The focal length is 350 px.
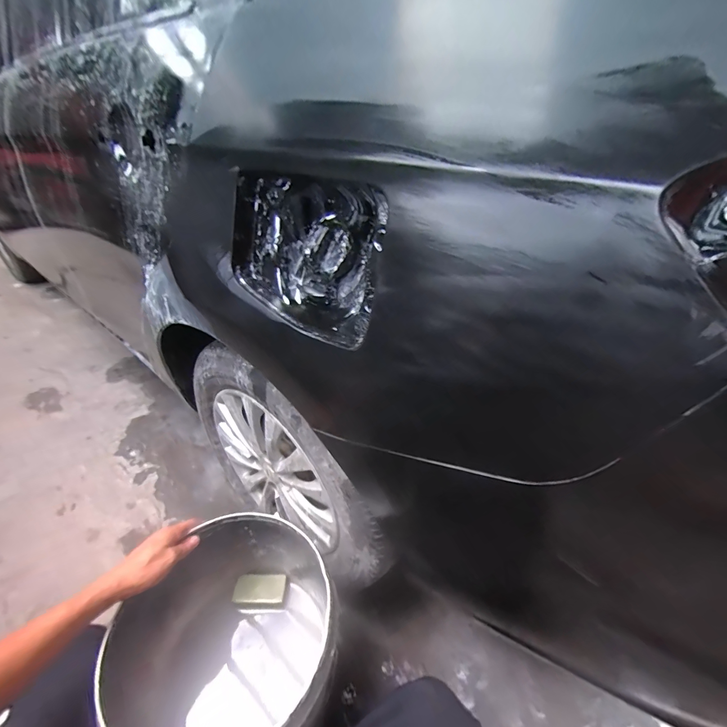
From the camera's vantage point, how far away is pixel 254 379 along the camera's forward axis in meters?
0.60

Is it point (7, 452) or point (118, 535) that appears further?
point (7, 452)

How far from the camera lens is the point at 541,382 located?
285 millimetres

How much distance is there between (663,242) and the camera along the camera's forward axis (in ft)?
0.71

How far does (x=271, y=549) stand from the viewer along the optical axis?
0.67m

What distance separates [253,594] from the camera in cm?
65.9

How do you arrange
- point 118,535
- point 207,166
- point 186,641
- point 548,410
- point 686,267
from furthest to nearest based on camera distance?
point 118,535 > point 186,641 > point 207,166 > point 548,410 > point 686,267

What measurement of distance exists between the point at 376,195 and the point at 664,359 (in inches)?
10.47

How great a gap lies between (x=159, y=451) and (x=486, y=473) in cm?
117.8

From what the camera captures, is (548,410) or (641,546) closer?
(548,410)

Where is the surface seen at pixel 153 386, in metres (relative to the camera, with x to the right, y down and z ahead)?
(-0.863, 0.095, 1.439)

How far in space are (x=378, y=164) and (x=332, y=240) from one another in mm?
109

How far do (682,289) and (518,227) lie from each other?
10.8cm

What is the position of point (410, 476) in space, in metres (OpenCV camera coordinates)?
(0.053, 0.127, 0.395)

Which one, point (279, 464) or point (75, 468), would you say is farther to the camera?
point (75, 468)

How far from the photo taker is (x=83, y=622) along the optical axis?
44.6cm

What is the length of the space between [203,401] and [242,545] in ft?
1.11

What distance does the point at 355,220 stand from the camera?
1.406 feet

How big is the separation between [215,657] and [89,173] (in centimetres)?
99.7

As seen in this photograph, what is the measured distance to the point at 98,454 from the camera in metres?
1.17

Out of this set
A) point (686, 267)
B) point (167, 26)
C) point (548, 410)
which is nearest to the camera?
point (686, 267)

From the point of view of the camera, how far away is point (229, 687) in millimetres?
898

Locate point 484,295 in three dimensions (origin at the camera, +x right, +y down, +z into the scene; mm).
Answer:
(99, -56, 286)
